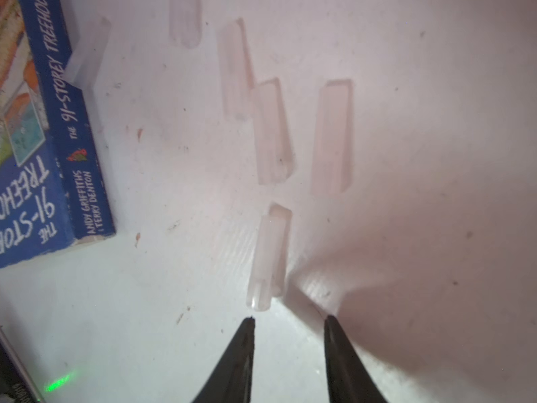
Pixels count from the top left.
(1) Where is the blue book left-right relative to the gripper fingers, and how far?
Solution: 0.162 metres left
(2) What forward advance puts the fingertips level with the blue book?
Solution: 0.065 metres
(3) In the robot's wrist image, does the tool tip move up or down to aim at the blue book?
Solution: Up
